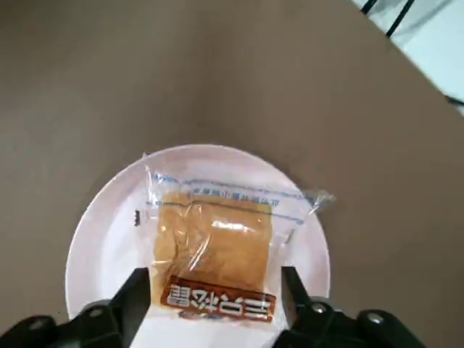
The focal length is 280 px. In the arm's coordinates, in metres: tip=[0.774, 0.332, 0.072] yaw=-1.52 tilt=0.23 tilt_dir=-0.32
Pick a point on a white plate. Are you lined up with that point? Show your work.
White plate: at (109, 246)
Where the gripper would land: (216, 260)
Error right in the image: about -0.080 m
Error up in the image: about 0.007 m
Image right, in the arm's axes = (cos(yaw), sin(yaw)) = (cos(-1.52), sin(-1.52)) = (0.051, -0.999)
Image up, in the arm's axes = (-sin(yaw), cos(yaw)) = (0.999, 0.051)
Move = error right * image right + error up * image up = -0.080 * (0.051, -0.999) + 0.007 * (0.999, 0.051) = (0.003, 0.080) m
New position = tip + move = (0.774, 0.332) + (0.003, 0.080) = (0.777, 0.412) m
Length of the move = sqrt(0.003^2 + 0.080^2) = 0.080 m
Lined up (within 0.02 m)? 0.080 >= 0.02, so no
